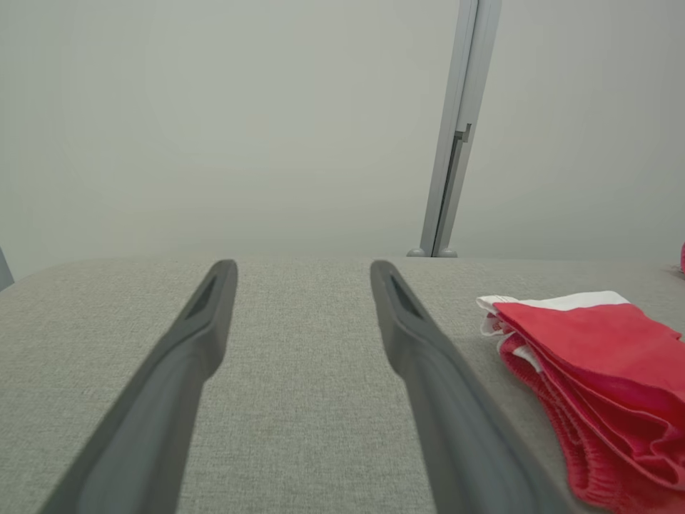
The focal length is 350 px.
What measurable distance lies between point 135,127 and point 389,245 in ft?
1.874

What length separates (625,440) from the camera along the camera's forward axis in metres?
0.181

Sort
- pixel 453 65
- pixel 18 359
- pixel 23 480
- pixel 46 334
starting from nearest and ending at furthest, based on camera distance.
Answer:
pixel 23 480
pixel 18 359
pixel 46 334
pixel 453 65

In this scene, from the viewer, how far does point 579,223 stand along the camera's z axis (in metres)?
0.775

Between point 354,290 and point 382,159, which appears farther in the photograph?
point 382,159

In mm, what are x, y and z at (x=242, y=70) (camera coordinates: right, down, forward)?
(-181, -338, 605)

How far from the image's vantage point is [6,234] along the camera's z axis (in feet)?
2.413

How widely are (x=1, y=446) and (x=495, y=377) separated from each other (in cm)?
34.2

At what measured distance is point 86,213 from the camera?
719 millimetres

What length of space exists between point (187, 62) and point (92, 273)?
41.6 centimetres

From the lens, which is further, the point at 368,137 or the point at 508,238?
the point at 508,238

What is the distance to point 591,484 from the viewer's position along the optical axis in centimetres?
19.1

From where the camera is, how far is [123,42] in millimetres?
573

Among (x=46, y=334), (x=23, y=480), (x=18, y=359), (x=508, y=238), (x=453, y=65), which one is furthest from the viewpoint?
(x=508, y=238)

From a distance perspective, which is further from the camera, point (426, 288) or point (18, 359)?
point (426, 288)

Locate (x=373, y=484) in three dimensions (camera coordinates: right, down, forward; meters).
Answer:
(0.017, 0.130, 0.203)

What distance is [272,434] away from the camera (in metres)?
0.224

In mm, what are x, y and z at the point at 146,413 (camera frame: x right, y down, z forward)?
(-34, 27, 59)

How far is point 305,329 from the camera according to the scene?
1.039 ft

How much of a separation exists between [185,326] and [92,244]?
868 millimetres

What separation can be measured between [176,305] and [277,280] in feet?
0.364

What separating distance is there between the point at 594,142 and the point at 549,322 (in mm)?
614

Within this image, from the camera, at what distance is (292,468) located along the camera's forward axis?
0.207 m
